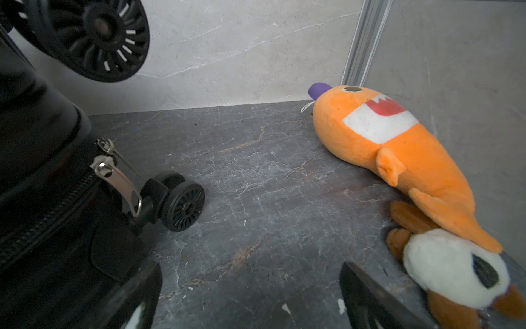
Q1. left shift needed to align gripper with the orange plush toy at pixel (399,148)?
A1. no

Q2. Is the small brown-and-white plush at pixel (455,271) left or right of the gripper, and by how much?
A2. 16.0 centimeters right

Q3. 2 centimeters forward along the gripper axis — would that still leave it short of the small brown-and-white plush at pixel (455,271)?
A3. yes

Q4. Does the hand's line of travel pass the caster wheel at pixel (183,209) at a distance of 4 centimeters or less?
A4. no

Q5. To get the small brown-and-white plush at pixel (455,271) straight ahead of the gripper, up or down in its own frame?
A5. down

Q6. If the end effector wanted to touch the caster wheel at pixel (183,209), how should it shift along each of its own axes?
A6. 7.3 centimeters left; 3.4 centimeters down; 8.6 centimeters forward

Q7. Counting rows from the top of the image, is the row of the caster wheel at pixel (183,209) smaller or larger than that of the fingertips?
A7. smaller

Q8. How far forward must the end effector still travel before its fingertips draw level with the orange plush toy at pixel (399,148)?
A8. 13.5 centimeters

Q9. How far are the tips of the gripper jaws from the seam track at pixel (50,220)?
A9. 11.0 centimeters

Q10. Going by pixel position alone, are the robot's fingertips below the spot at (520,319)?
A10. no

